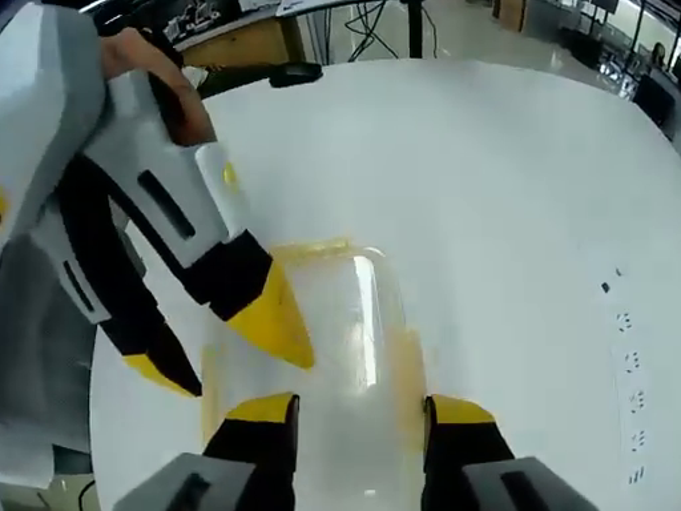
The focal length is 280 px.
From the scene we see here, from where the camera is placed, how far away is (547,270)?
20.8 cm

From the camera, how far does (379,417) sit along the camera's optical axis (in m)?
0.176

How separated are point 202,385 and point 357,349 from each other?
5.45 inches

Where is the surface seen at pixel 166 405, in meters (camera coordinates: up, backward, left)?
(-0.136, -0.196, 0.163)

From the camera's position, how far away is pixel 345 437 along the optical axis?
0.565ft

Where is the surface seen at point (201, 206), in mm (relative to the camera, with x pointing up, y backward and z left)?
(14, -75, 41)

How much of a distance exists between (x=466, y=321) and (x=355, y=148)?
8.89 inches

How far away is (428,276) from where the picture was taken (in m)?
0.224

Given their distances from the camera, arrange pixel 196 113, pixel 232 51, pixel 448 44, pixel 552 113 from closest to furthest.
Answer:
pixel 196 113, pixel 552 113, pixel 232 51, pixel 448 44

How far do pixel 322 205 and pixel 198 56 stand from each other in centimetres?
157.2

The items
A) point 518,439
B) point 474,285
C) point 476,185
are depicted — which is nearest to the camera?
point 518,439

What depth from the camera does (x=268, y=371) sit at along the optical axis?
204mm

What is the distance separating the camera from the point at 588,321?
0.577 feet

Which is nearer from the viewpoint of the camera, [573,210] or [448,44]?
[573,210]

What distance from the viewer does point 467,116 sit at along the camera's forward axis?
0.327 metres

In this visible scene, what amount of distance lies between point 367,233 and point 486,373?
0.157m

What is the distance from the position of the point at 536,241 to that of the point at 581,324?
9.2cm

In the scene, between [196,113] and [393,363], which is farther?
[393,363]

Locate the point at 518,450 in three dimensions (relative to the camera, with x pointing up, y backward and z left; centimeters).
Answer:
(-14.8, -14.2, -13.2)

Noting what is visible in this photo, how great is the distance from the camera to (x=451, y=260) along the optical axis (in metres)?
0.228

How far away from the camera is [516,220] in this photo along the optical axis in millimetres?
238

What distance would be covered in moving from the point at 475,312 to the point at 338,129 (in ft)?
0.893

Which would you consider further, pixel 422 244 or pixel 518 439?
pixel 422 244
